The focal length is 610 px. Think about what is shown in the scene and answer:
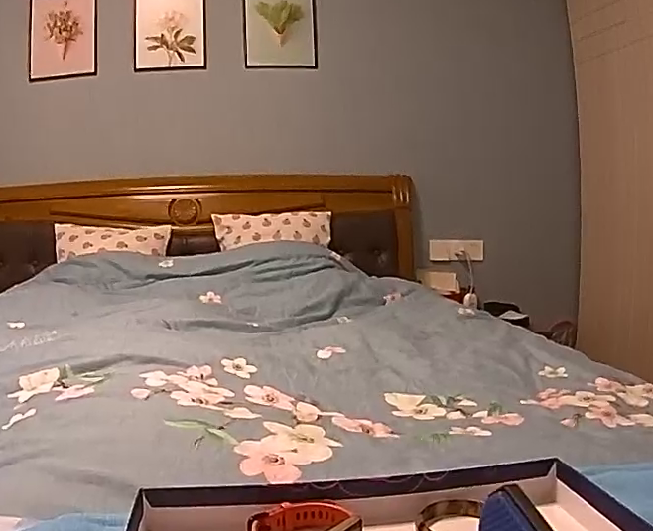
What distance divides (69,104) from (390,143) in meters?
1.320

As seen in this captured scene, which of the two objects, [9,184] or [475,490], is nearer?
[475,490]

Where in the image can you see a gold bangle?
(450, 526)

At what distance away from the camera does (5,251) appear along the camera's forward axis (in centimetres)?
216.2

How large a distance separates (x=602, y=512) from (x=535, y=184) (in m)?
2.469

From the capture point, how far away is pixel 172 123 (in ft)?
7.705

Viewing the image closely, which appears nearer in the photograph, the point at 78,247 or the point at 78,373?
the point at 78,373

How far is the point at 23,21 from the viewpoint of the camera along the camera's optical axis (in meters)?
2.207

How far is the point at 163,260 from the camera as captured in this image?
81.05 inches

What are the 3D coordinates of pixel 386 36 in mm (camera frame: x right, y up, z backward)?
(277, 974, -2477)

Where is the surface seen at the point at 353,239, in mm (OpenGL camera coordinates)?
(106, 100, -2368)

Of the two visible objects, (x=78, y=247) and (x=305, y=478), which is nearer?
(x=305, y=478)

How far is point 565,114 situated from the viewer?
264.3 cm

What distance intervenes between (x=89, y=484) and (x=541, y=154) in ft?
8.318

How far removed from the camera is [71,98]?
7.446 ft

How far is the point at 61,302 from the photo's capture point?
1633 mm

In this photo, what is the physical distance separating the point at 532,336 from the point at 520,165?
1.434 metres

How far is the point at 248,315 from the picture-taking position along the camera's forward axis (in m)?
1.649
